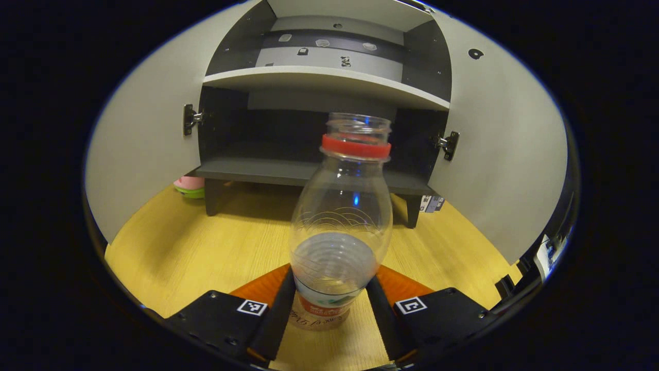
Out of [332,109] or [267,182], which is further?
[332,109]

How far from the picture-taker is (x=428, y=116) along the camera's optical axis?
286 mm

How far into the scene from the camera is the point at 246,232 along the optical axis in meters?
0.268

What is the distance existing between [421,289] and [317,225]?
90 mm

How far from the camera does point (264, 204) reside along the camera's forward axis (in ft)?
1.151

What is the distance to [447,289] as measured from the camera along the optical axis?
2.51 inches

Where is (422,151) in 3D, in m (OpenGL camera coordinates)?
(0.208, 0.091, -0.311)

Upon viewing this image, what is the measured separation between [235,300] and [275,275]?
5.0 cm

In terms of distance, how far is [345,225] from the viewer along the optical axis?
0.257 ft

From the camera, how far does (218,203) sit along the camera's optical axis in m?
0.320

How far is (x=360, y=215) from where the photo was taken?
77mm

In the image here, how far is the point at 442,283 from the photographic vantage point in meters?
0.200

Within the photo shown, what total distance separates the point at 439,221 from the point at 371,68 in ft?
1.903

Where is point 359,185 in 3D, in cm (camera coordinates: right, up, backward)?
(1.5, 0.1, -7.6)

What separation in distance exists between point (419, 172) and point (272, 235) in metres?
0.339

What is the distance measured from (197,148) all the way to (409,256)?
44.4cm

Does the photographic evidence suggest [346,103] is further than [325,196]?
Yes

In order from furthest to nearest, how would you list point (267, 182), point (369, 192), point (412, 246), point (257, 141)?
1. point (257, 141)
2. point (412, 246)
3. point (267, 182)
4. point (369, 192)

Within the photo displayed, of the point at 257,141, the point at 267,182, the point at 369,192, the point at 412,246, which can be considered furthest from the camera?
the point at 257,141

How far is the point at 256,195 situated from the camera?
37.6cm

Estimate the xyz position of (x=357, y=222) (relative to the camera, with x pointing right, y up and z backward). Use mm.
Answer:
(14, -19, -78)

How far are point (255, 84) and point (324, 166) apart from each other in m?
0.328

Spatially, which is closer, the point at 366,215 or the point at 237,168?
the point at 366,215
